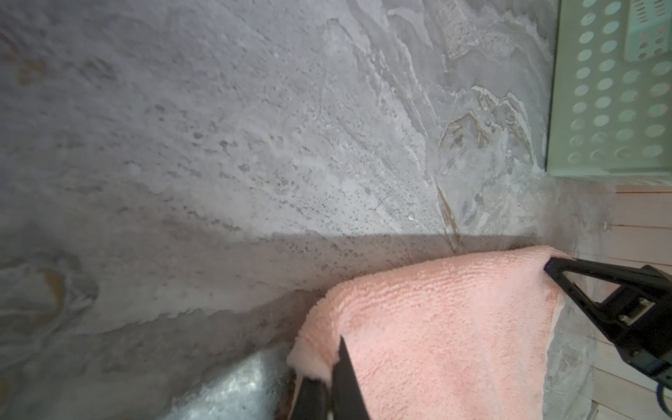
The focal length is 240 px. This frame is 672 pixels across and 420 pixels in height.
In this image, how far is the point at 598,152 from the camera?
0.22 m

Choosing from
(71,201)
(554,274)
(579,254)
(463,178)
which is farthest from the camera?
(579,254)

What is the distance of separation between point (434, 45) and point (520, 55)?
123 millimetres

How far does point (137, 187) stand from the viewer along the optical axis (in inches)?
2.88

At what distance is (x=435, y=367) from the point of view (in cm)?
15.8

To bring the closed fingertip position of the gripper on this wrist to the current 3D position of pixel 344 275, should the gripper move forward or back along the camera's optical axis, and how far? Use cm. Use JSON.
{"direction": "forward", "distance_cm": 2.5}

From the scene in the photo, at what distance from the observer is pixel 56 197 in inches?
2.52

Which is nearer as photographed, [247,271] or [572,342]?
[247,271]

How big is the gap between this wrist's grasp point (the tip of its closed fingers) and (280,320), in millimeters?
24

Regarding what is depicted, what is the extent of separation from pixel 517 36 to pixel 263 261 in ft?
0.86

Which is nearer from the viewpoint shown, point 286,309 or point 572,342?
point 286,309

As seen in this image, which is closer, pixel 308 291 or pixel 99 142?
pixel 99 142

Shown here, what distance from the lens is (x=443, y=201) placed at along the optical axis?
6.25 inches

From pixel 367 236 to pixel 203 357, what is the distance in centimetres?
8.6

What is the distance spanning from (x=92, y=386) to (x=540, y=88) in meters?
0.36

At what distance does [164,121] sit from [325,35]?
0.241ft

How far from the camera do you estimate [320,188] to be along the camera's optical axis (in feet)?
0.35

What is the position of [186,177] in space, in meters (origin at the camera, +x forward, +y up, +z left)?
(0.080, 0.012, 0.048)

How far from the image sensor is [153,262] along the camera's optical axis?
0.251 ft

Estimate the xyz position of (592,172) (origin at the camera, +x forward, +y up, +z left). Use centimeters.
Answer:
(22.4, 4.0, -25.0)

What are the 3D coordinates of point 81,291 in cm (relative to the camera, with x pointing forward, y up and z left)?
(6.8, -2.0, 7.2)

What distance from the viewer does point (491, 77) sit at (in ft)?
0.59

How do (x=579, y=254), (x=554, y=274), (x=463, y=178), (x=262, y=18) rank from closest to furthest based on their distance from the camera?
(x=262, y=18) < (x=463, y=178) < (x=554, y=274) < (x=579, y=254)

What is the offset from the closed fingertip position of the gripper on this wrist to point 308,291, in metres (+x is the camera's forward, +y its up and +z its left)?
(0.014, 0.019, 0.009)

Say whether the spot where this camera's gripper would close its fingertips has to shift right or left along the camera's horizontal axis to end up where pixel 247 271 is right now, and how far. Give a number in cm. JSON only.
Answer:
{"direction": "left", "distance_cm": 3.2}

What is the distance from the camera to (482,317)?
18.8cm

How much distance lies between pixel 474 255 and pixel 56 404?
0.22 m
